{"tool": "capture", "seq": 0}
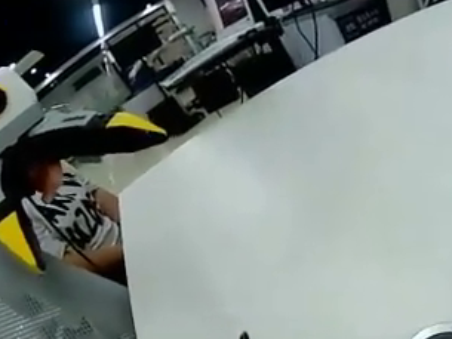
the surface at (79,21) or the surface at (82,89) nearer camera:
the surface at (79,21)
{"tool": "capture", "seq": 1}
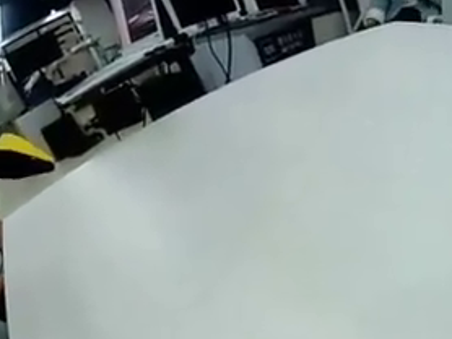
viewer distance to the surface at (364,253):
0.19 metres
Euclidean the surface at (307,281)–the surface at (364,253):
0.04 metres
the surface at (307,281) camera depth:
0.18 metres
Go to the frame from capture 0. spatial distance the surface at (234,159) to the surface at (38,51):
5.47 metres
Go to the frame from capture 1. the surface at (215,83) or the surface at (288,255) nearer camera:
the surface at (288,255)
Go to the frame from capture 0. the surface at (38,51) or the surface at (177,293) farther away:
the surface at (38,51)
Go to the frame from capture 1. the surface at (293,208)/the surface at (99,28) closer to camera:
the surface at (293,208)
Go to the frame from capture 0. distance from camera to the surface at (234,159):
0.39 metres
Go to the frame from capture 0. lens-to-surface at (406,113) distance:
0.27 metres
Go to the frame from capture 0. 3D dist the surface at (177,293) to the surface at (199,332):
0.05 metres
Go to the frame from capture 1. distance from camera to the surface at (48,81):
3.46 metres
